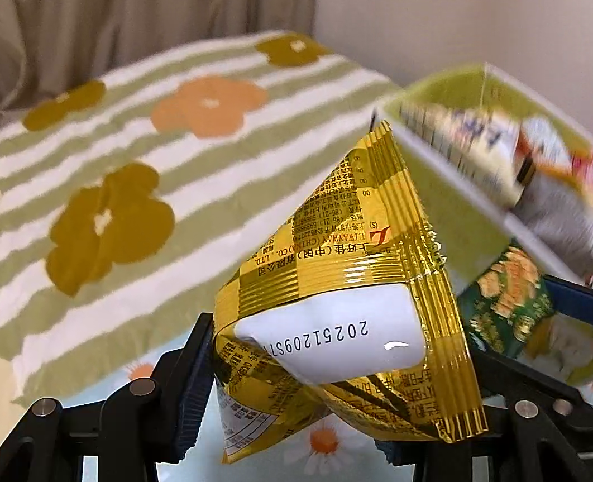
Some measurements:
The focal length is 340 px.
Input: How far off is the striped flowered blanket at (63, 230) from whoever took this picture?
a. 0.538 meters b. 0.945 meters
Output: a.
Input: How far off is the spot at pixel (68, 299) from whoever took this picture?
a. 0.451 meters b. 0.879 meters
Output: a.
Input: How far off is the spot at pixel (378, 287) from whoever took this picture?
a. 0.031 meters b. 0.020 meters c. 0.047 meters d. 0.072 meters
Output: d.
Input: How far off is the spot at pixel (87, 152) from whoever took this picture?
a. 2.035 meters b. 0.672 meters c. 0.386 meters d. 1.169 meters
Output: b.
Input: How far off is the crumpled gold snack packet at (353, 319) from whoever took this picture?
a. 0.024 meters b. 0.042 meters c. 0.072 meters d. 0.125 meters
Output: c.
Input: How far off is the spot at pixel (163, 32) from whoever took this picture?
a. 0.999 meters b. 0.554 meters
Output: a.
